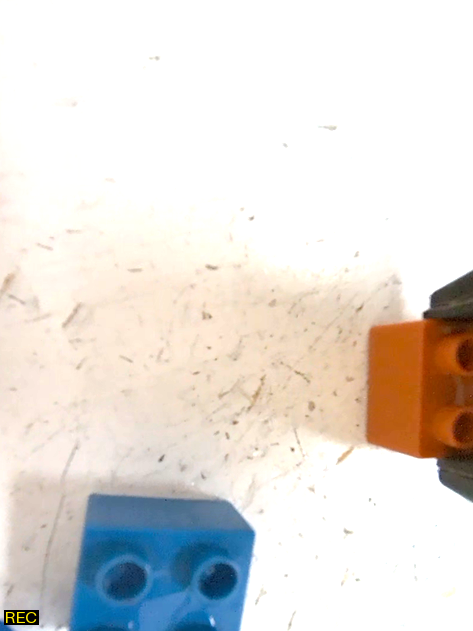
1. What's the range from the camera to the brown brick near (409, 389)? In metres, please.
Maybe 0.087 meters.
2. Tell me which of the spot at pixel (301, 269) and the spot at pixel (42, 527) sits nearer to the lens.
The spot at pixel (42, 527) is closer to the camera.
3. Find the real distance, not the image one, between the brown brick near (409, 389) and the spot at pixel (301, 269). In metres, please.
0.041 meters or so.
